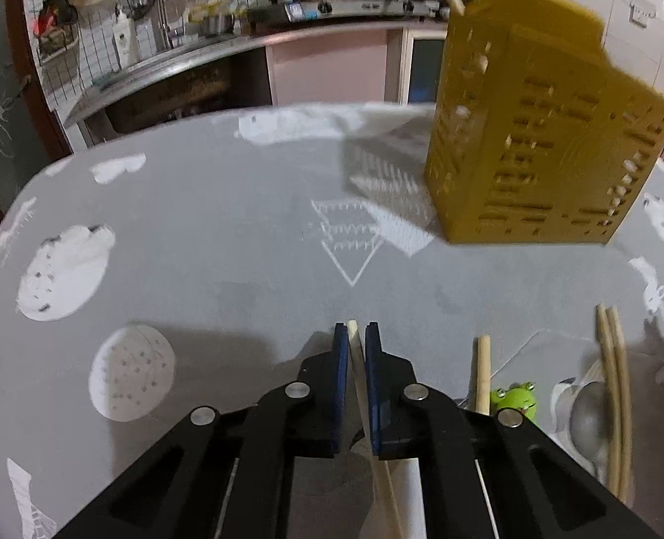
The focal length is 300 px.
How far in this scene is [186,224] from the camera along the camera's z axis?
18.8 centimetres

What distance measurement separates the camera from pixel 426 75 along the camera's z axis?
1133mm

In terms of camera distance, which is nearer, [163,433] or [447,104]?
[163,433]

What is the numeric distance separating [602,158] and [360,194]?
15.9 cm

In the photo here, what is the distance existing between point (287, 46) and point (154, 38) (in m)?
0.650

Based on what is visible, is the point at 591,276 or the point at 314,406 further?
the point at 591,276

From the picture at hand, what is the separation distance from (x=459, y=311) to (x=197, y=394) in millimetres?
135

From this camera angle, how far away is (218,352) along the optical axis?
5.37 inches

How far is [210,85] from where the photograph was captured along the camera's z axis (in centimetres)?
75.4

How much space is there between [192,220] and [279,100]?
2.916 ft

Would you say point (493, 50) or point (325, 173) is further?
point (325, 173)

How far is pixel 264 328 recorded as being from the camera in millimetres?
144

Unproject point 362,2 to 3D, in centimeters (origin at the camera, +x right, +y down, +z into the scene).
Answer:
(8.6, -96.9, 78.4)

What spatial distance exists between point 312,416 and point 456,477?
0.132ft

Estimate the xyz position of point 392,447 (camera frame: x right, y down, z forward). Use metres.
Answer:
(0.014, 0.044, 0.065)

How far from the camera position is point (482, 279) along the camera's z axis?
156 millimetres

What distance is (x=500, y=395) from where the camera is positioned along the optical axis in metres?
0.111

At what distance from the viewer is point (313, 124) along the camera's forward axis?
0.823 feet

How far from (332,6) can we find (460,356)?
111.7 centimetres

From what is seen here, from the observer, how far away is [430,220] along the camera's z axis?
0.603ft

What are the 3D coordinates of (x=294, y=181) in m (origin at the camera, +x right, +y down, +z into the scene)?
(-0.027, -0.062, 0.208)

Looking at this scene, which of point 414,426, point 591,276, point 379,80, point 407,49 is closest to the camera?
point 414,426

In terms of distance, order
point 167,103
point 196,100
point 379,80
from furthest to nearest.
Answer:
point 379,80
point 196,100
point 167,103
